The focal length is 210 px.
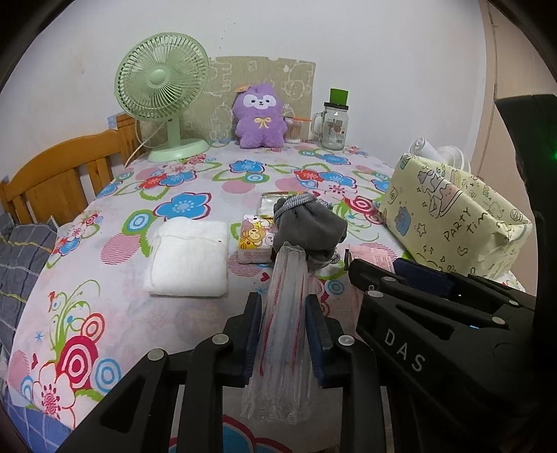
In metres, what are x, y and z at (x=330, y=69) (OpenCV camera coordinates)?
(0.166, -0.579, 0.525)

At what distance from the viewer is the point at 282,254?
0.139 metres

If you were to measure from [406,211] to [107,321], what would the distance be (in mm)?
321

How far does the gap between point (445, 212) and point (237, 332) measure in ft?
0.653

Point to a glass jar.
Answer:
(334, 122)

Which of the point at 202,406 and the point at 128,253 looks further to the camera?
the point at 128,253

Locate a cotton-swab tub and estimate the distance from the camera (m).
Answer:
[294, 129], 0.571 m

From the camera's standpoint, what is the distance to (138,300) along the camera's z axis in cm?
15.1

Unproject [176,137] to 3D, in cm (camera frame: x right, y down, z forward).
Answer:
(-27.4, -28.0, 46.6)

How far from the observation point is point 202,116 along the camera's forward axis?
21.67 inches

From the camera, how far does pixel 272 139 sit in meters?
0.519

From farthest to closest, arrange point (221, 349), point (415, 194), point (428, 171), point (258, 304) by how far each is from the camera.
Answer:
point (415, 194), point (428, 171), point (258, 304), point (221, 349)

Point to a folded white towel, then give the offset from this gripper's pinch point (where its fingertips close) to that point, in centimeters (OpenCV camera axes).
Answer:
[190, 258], offset (-7.4, -2.3, 3.4)

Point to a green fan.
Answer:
(164,80)

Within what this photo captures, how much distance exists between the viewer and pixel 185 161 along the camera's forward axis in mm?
437

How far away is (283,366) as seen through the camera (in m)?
0.085

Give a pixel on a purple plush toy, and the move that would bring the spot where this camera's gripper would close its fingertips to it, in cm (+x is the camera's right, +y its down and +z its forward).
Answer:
(259,118), offset (-5.4, -35.9, 36.0)

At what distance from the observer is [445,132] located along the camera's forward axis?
726mm

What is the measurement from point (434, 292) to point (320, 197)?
23.0cm

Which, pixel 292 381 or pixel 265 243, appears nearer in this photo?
pixel 292 381

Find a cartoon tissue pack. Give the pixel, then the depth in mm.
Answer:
[254,240], 185 mm

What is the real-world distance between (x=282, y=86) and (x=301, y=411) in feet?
2.419

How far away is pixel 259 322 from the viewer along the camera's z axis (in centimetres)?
10.0
